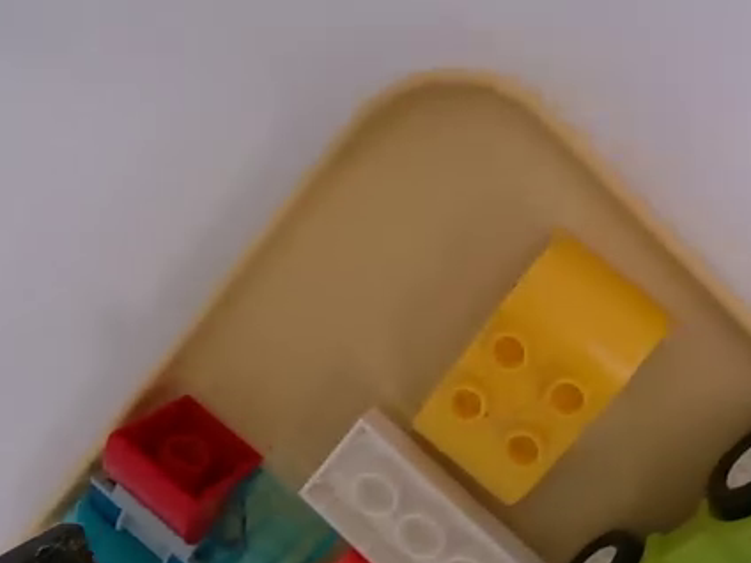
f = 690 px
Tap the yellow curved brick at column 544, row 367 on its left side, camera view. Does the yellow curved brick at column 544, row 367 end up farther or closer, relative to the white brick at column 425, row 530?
Farther

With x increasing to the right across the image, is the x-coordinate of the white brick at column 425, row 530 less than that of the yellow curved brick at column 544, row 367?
Yes

